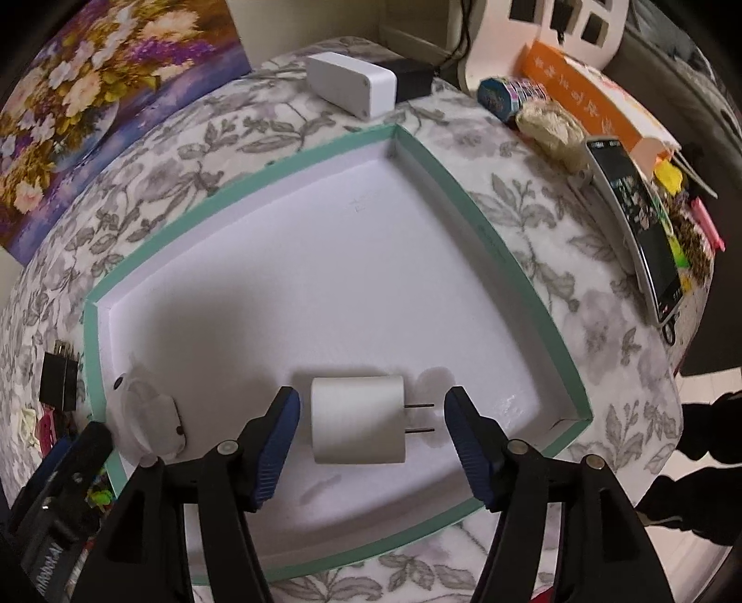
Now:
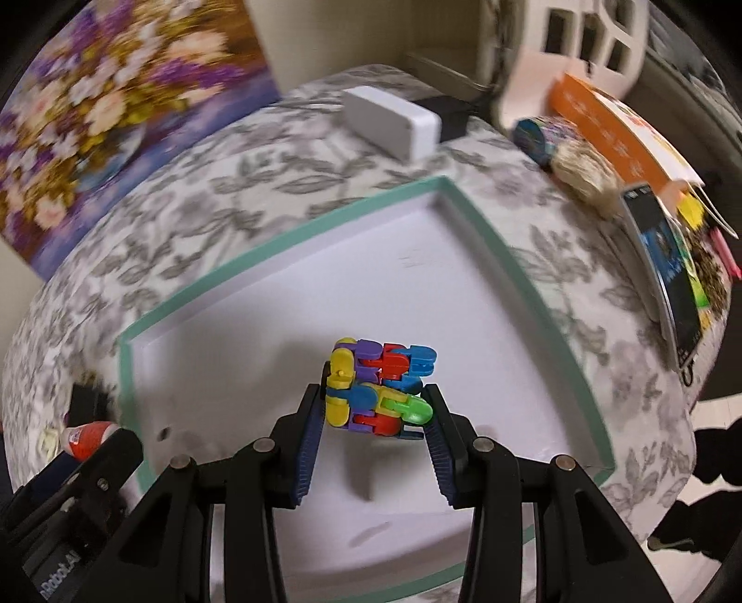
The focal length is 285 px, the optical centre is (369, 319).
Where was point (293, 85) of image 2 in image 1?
[265, 58]
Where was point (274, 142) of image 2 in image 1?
[240, 109]
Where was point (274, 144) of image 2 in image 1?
[240, 111]
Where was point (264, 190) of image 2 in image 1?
[227, 153]
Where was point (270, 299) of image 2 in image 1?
[224, 248]
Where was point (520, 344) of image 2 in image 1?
[477, 284]
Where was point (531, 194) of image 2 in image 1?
[492, 146]
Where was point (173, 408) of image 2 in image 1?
[133, 364]
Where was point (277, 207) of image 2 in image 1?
[238, 166]
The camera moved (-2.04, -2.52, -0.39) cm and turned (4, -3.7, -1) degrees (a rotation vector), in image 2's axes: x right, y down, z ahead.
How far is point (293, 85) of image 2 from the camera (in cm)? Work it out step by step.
Match in image 1: (265, 58)
Lens distortion: too large to triangulate
Estimated depth ≈ 33.5 cm
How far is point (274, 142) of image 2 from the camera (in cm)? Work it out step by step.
Match in image 1: (240, 109)
Lens distortion: too large to triangulate
Estimated depth ≈ 27.0 cm
